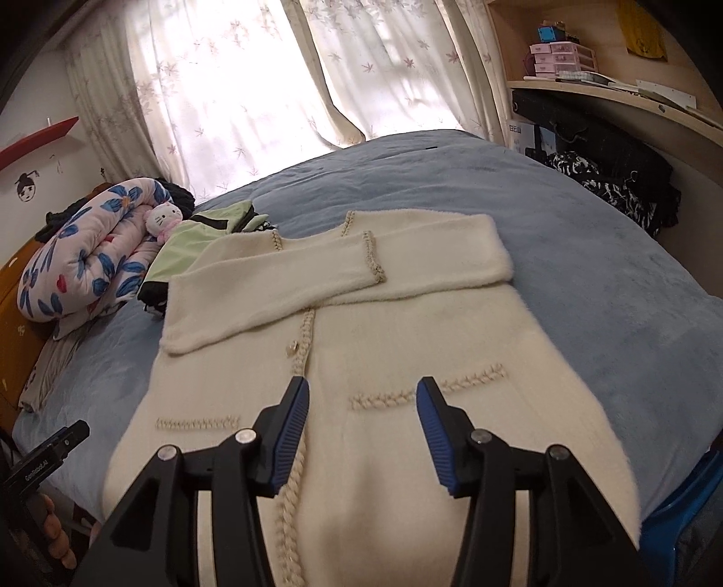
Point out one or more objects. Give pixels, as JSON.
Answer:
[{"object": "braided button band", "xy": [294, 487]}, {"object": "desk", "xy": [633, 104]}]

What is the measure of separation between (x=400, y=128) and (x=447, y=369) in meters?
1.359

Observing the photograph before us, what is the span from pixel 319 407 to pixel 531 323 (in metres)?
0.229

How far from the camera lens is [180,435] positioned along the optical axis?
0.245 meters

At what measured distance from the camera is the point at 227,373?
12.28 inches

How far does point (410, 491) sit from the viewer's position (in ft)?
0.529

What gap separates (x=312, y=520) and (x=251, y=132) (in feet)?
4.985

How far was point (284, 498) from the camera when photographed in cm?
16.8

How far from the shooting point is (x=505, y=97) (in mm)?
930

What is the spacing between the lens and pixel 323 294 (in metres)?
0.372

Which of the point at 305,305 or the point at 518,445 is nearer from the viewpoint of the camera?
the point at 518,445

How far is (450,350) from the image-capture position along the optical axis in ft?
0.841

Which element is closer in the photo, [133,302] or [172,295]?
[172,295]

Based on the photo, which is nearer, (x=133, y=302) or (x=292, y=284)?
(x=292, y=284)

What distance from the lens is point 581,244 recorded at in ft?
1.062

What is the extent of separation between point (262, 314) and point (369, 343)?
176 millimetres

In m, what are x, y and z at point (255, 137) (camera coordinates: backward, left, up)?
(-1.133, 0.543, 0.884)

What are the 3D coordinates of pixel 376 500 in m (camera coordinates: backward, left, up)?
(-0.161, -0.010, -0.132)
